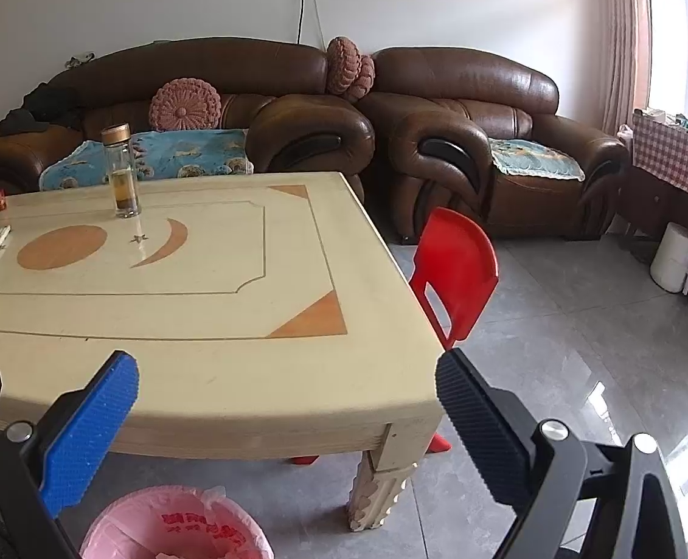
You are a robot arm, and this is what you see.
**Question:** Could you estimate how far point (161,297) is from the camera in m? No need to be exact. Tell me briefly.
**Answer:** 0.5 m or so.

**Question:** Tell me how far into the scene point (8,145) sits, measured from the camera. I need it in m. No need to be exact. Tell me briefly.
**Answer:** Roughly 1.1 m.

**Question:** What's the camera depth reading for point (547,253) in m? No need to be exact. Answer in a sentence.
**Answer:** Its depth is about 1.7 m.

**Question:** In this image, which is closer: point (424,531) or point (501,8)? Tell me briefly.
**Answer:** Should be point (424,531).

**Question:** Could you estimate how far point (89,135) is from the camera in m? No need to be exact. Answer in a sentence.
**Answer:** I'd say 1.5 m.

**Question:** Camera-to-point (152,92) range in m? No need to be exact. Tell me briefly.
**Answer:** Depth: 1.6 m.

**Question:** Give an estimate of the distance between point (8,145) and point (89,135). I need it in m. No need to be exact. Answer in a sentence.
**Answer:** They're about 0.5 m apart.

